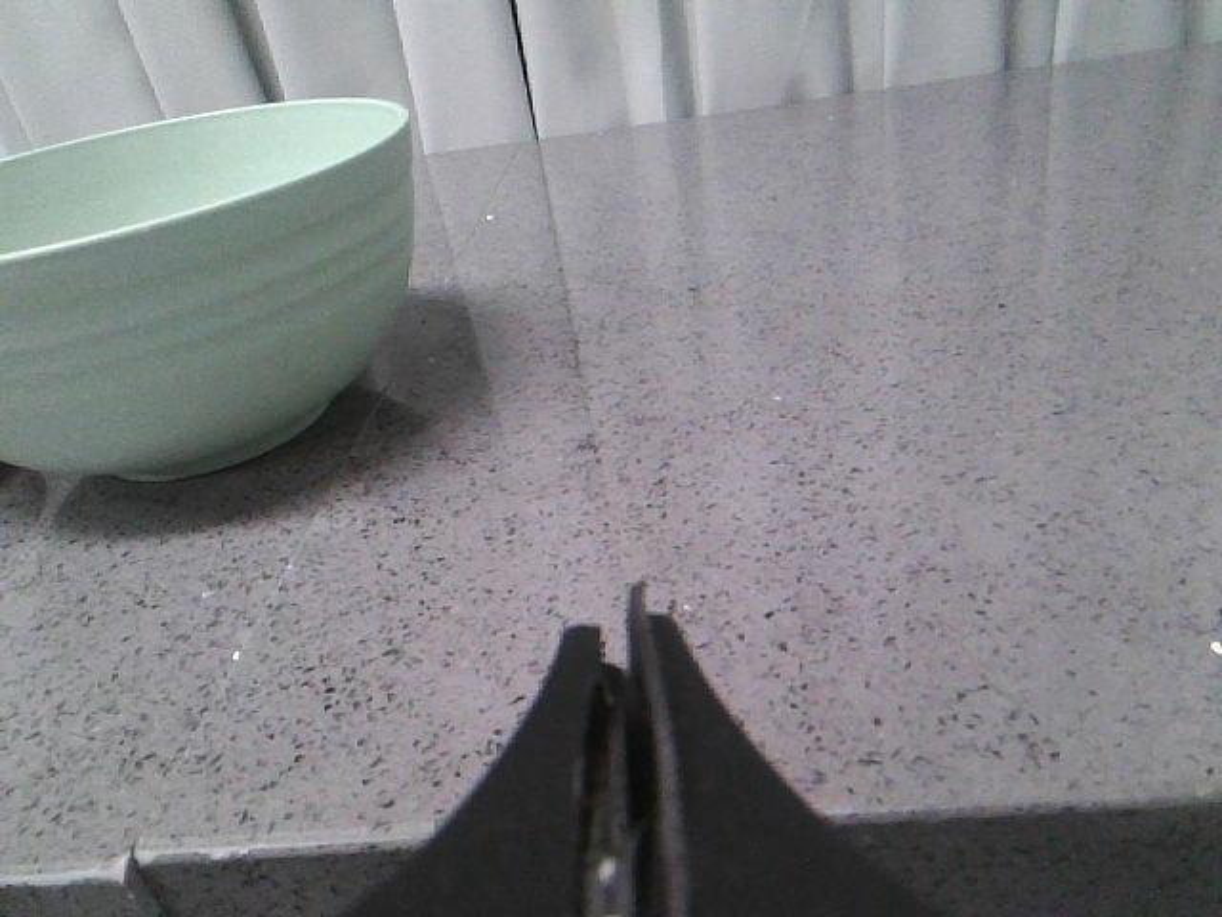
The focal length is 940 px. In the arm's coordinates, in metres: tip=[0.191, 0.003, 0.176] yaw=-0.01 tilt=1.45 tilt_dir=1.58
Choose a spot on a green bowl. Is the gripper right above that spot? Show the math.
Green bowl: at (189, 287)
Going straight down, the gripper lands: below the image
Offset right in the image ≈ -0.115 m
Offset up in the image ≈ 0.156 m
Image right, in the arm's axes = (cos(yaw), sin(yaw)) = (cos(-0.01), sin(-0.01)) = (1.000, -0.010)
Image up, in the arm's axes = (-sin(yaw), cos(yaw)) = (0.010, 1.000)
Move = offset right × image right + offset up × image up = -0.115 × (1.000, -0.010) + 0.156 × (0.010, 1.000) = (-0.113, 0.157) m
Target = tip + move = (0.191, 0.003) + (-0.113, 0.157) = (0.078, 0.160) m
Distance to move = √((-0.113)² + 0.157²) = 0.193 m
Lined up (within 0.02 m)? 0.193 ≥ 0.02, so no
